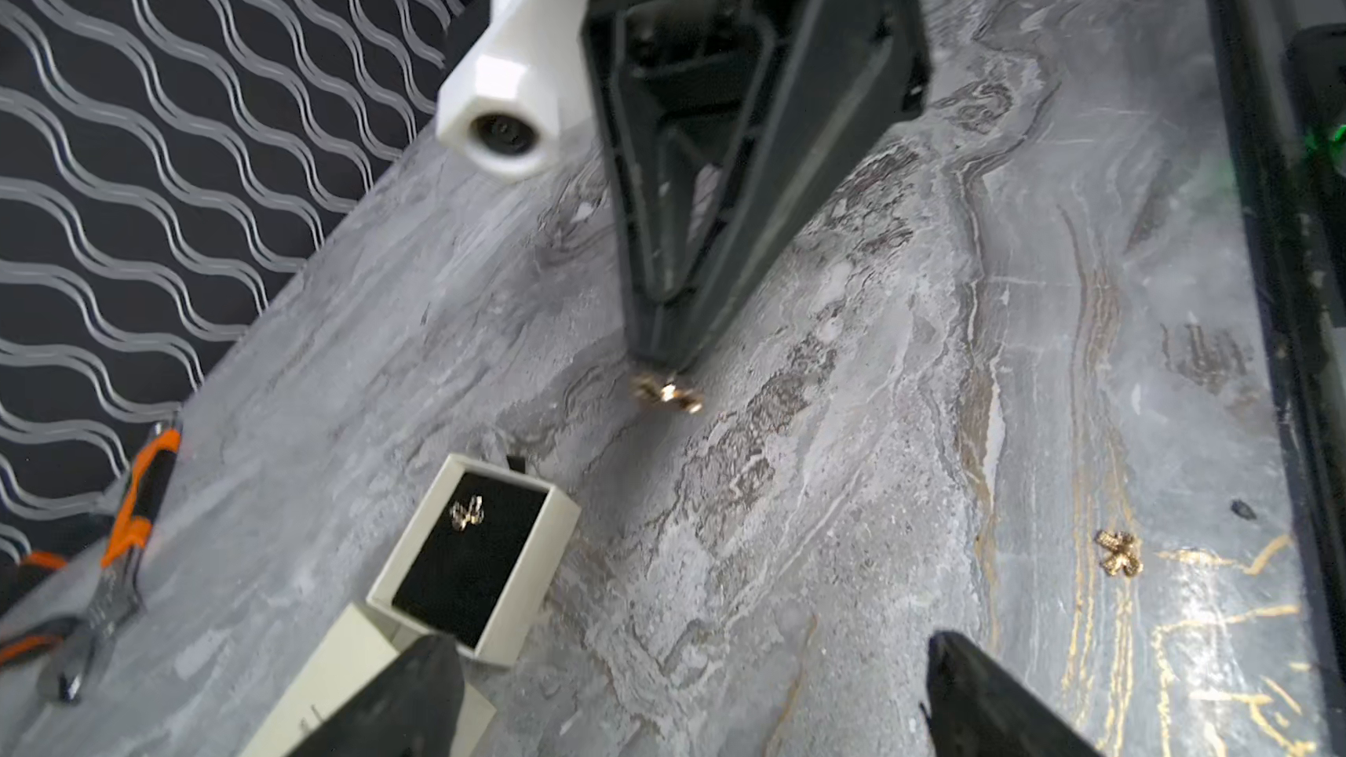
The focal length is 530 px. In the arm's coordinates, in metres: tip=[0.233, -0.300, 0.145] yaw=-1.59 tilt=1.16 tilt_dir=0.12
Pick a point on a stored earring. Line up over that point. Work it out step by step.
Stored earring: pixel (467, 514)
Going straight down, the gripper lands at: (805, 739)
Error right in the picture ≈ -0.159 m
Error up in the picture ≈ 0.095 m
Picture right, in the arm's axes = (cos(yaw), sin(yaw)) = (cos(-1.59), sin(-1.59)) = (-0.019, -1.000)
Picture up, in the arm's axes = (-sin(yaw), cos(yaw)) = (1.000, -0.019)
Move = error right × picture right + error up × picture up = -0.159 × (-0.019, -1.000) + 0.095 × (1.000, -0.019) = (0.098, 0.157) m
Goal = tip + move = (0.233, -0.300) + (0.098, 0.157) = (0.331, -0.143) m
Length of the move = √(0.098² + 0.157²) = 0.185 m
Lined up before moving (within 0.02 m)? 0.185 ≥ 0.02, so no
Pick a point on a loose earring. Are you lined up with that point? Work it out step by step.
Loose earring: pixel (1117, 553)
Going straight down, the gripper lands at: (805, 739)
Error right in the picture ≈ 0.125 m
Error up in the picture ≈ 0.050 m
Picture right, in the arm's axes = (cos(yaw), sin(yaw)) = (cos(-1.59), sin(-1.59)) = (-0.019, -1.000)
Picture up, in the arm's axes = (-sin(yaw), cos(yaw)) = (1.000, -0.019)
Move = error right × picture right + error up × picture up = 0.125 × (-0.019, -1.000) + 0.050 × (1.000, -0.019) = (0.048, -0.126) m
Goal = tip + move = (0.233, -0.300) + (0.048, -0.126) = (0.281, -0.426) m
Length of the move = √(0.048² + (-0.126)²) = 0.135 m
Lined up (within 0.02 m)? 0.135 ≥ 0.02, so no
